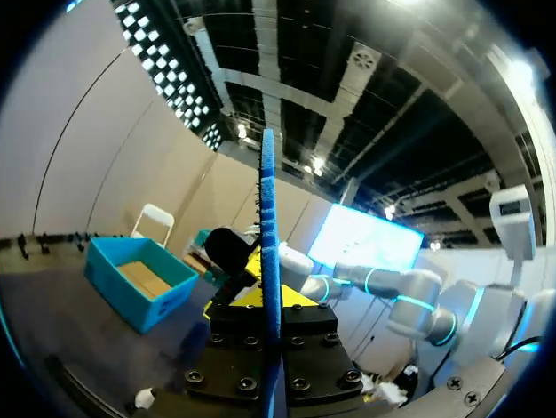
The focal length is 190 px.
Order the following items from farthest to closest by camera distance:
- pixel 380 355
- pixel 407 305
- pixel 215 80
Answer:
pixel 215 80, pixel 380 355, pixel 407 305

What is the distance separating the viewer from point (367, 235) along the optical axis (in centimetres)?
165.4

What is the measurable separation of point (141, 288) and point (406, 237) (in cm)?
188.1

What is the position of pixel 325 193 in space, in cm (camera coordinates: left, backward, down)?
(-177.5, -685.7, -58.5)

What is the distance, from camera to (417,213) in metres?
5.399

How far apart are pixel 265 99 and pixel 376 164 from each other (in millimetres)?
3721

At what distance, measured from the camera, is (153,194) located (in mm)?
2165

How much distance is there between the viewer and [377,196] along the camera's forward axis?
6.025 meters

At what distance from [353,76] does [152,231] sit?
4.701m

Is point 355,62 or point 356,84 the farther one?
point 356,84

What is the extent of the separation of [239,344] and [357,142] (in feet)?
17.956

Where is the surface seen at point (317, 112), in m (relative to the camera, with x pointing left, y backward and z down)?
(-1.046, -4.413, -2.541)

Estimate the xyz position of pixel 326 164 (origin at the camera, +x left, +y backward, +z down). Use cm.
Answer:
(-169.9, -632.5, -154.7)

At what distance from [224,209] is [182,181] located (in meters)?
0.820

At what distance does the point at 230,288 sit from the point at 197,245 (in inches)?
68.60

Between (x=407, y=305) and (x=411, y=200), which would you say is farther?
(x=411, y=200)

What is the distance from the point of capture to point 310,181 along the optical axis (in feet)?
22.496

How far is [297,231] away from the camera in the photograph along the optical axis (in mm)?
2326

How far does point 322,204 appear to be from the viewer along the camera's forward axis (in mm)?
2353

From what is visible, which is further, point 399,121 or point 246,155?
point 246,155

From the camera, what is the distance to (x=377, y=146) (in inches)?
171.74

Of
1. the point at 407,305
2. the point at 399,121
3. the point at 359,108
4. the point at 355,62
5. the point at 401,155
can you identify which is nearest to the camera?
the point at 407,305

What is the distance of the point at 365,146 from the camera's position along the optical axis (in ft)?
15.145
